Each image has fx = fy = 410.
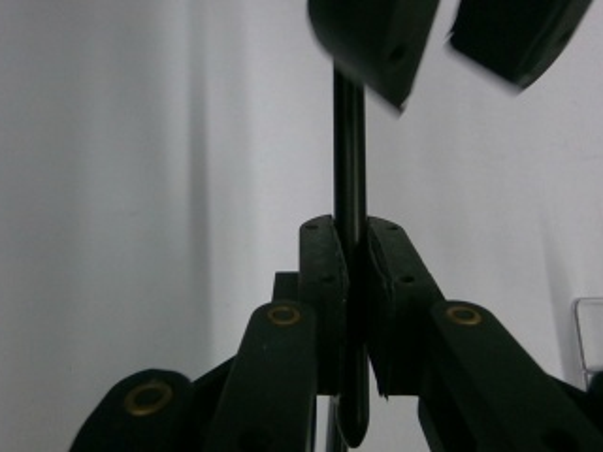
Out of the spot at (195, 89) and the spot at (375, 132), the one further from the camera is the spot at (375, 132).
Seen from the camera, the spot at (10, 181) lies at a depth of 150 millimeters.
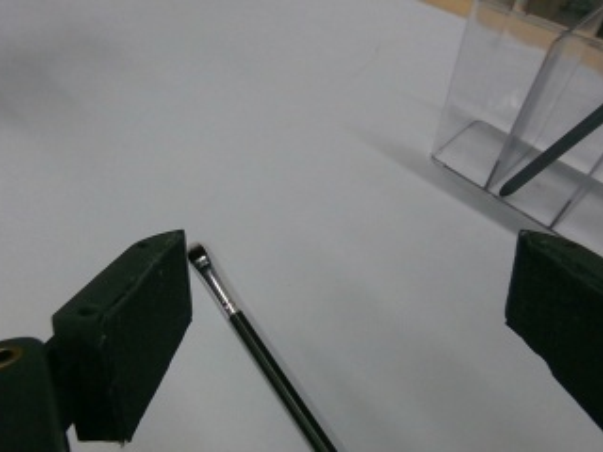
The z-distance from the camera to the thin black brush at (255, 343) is 188 millimeters.
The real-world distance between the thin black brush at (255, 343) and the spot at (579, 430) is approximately 140 millimeters.
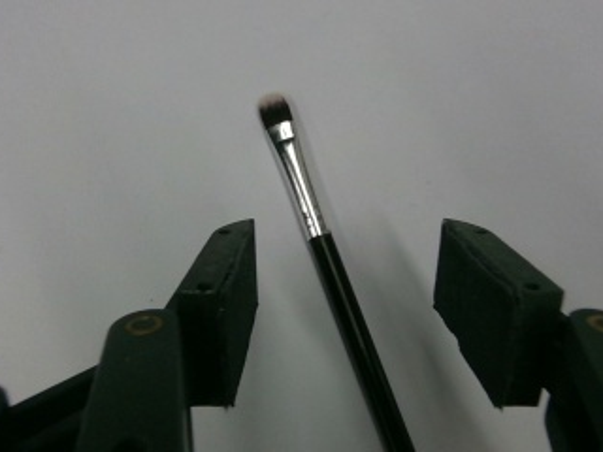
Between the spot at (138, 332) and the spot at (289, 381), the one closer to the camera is the spot at (138, 332).
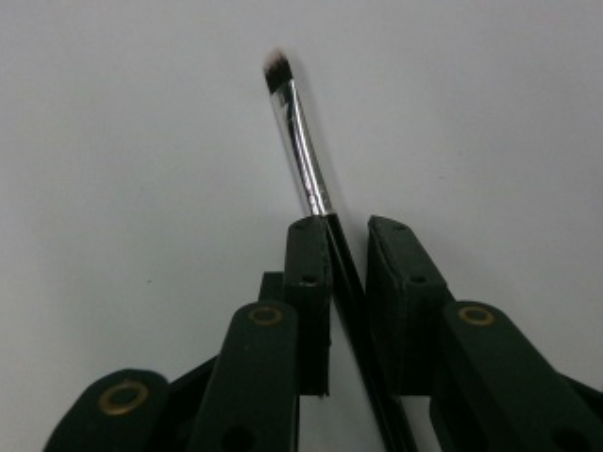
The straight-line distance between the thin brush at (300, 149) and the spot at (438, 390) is 73 millimeters.
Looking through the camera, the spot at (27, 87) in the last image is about 126 millimeters away.
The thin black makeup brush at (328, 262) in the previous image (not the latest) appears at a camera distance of 123 millimeters.
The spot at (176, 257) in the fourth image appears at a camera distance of 113 millimeters.
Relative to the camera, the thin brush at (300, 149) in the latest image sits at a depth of 117 millimeters.
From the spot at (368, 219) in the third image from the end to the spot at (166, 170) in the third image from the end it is 132 millimeters.
